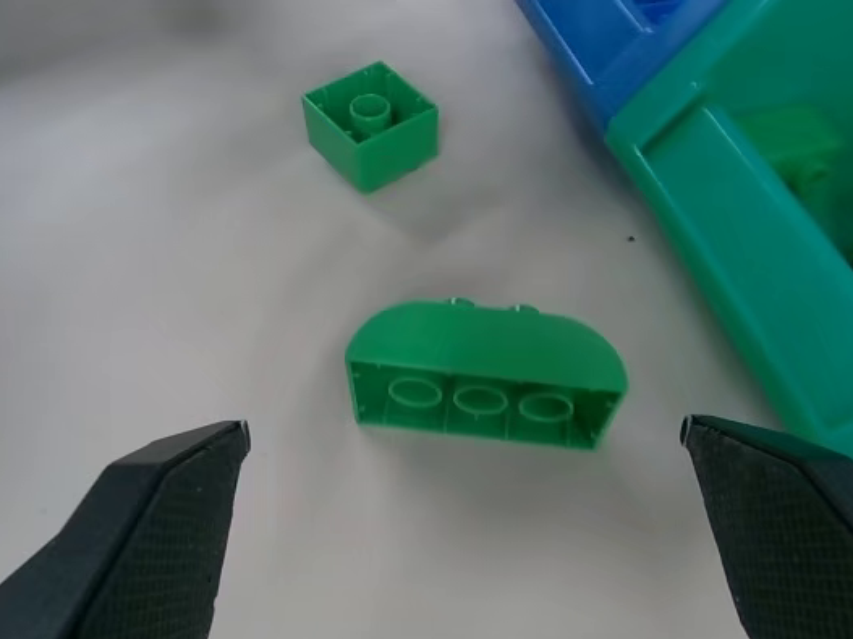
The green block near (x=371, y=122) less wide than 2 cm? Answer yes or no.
no
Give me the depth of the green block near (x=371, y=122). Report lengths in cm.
20.8 cm
